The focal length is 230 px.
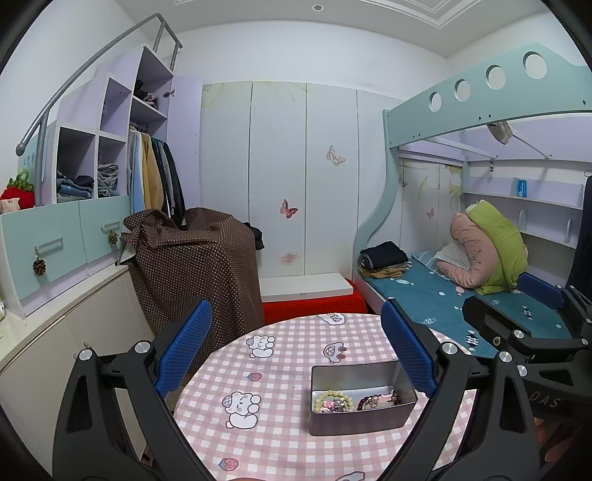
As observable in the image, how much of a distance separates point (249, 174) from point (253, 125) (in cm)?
35.6

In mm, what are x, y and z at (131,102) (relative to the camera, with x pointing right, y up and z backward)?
(-851, 699, -780)

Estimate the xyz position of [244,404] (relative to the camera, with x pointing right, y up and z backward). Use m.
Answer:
(-0.083, -0.270, -0.288)

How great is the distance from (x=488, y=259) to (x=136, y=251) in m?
1.886

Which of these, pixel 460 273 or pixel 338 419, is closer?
pixel 338 419

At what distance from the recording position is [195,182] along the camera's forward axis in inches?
55.39

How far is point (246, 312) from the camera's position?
96.6 cm

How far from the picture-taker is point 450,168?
165.2 cm

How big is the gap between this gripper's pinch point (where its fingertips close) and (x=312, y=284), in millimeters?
1435

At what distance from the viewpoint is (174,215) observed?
49.52 inches

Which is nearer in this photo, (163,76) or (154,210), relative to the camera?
(154,210)

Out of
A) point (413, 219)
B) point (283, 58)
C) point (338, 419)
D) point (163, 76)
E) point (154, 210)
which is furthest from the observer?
point (413, 219)

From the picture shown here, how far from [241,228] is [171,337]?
1129mm

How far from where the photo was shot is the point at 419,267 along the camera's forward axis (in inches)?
61.98

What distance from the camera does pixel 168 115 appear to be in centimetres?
123.4

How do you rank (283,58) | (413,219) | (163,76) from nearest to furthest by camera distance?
(163,76) < (283,58) < (413,219)

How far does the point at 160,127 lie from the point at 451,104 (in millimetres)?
1799

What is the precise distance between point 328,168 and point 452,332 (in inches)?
51.19

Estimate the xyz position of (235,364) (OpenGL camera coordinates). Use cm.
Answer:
(-11.9, -25.0, -38.7)

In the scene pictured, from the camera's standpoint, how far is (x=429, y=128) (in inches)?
40.59

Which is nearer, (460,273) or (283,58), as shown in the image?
(460,273)

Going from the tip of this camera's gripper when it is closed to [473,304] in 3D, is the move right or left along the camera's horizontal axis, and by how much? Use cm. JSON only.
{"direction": "right", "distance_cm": 10.9}

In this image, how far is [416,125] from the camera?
1142 mm

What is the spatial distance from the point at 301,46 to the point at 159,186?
1.494 meters

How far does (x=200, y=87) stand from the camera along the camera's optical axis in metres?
1.253

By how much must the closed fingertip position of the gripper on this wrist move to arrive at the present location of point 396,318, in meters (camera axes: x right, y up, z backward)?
(0.047, -0.003, 0.037)

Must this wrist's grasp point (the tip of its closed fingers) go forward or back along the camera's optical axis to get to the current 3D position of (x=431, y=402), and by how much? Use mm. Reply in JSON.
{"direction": "back", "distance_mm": 85}
